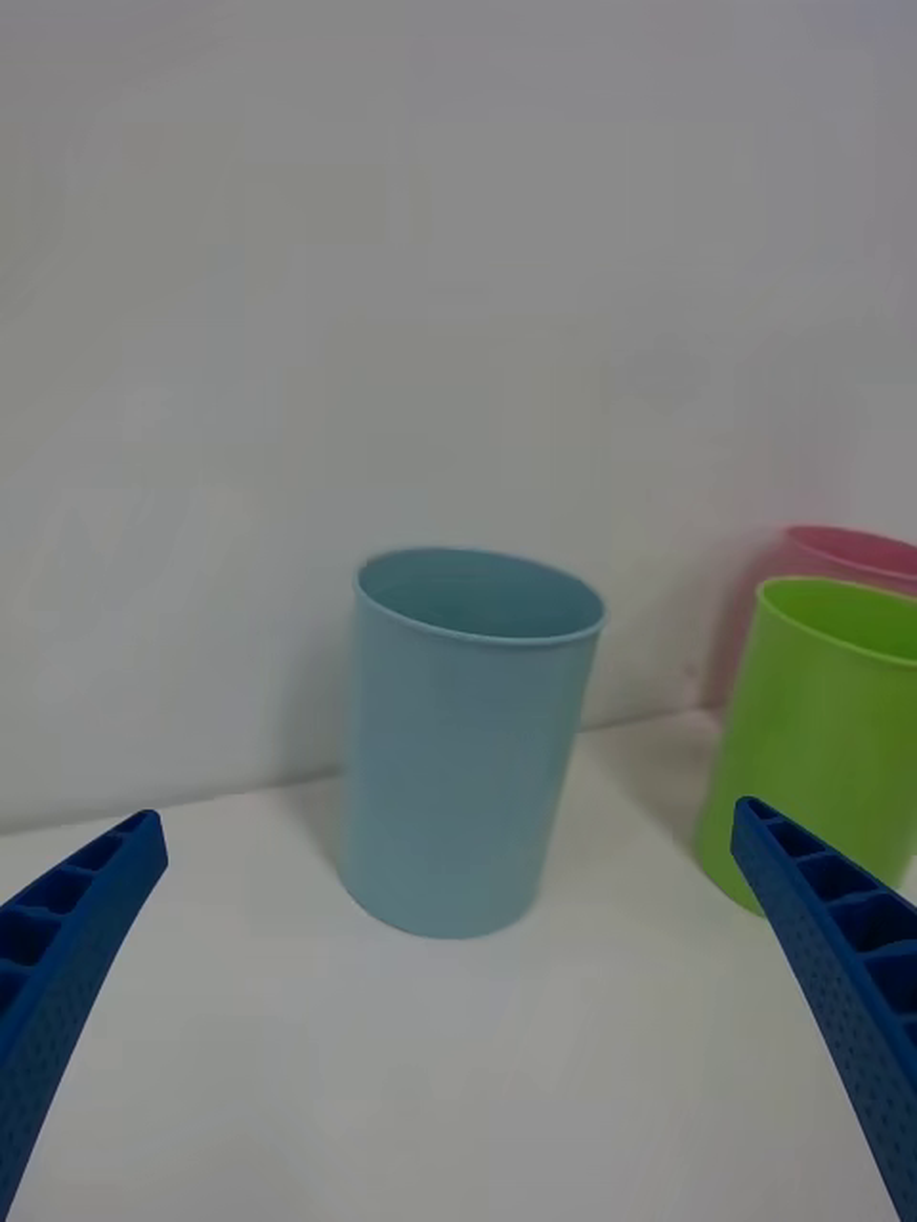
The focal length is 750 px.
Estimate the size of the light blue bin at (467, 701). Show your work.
Real size ≈ 26.5 cm
Opposite edges: (461, 936), (482, 552)
Size in the image = √((482 − 461)² + (936 − 552)²) = 385 px
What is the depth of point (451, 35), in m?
0.463
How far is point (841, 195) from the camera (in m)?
0.655
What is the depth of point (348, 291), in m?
0.497
